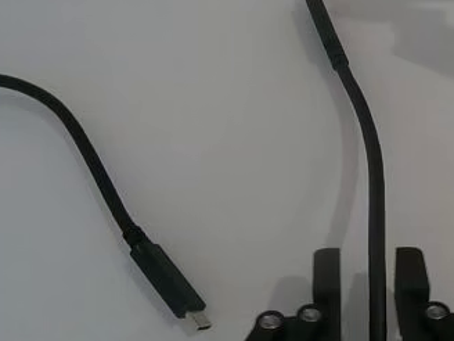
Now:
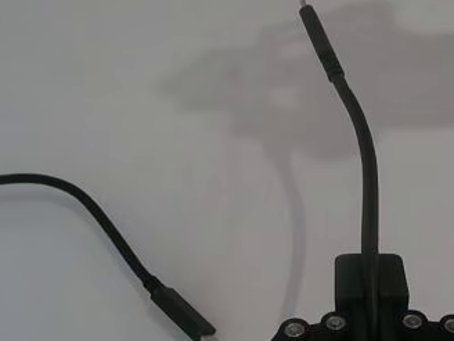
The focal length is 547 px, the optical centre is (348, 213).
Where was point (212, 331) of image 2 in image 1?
[201, 307]
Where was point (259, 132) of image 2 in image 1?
[288, 63]
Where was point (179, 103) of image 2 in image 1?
[195, 13]
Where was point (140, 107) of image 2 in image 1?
[147, 11]
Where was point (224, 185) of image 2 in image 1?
[238, 123]
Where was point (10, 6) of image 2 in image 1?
out of view
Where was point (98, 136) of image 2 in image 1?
[92, 40]
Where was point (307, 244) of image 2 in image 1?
[331, 212]
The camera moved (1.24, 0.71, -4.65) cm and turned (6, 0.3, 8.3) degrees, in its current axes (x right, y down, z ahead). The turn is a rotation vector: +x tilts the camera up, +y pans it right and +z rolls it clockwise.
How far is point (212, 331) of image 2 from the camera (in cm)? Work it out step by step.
In image 1: (201, 307)
Lens distortion: small
Corrected for the turn = (201, 307) rotated by (-6, -0.3, -8.3) degrees = (214, 389)
Parallax in y = 389 - 331 = 58 px
Pixels from centre = 389 - 213 = 176 px
Depth = (focal length × move down - pixels from centre × move ahead) / parallax = (547 × 0.71 - 176 × (-4.65)) / 58 = (388.37 - (-818.4)) / 58 = 1206.77 / 58 = 20.8 cm
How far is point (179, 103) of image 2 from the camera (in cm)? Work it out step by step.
In image 1: (195, 13)
Lens distortion: small
Corrected for the turn = (195, 13) rotated by (-6, -0.3, -8.3) degrees = (174, 99)
Parallax in x = 174 - 179 = -5 px, too small to triangulate
Estimated depth ≈ 28.5 cm
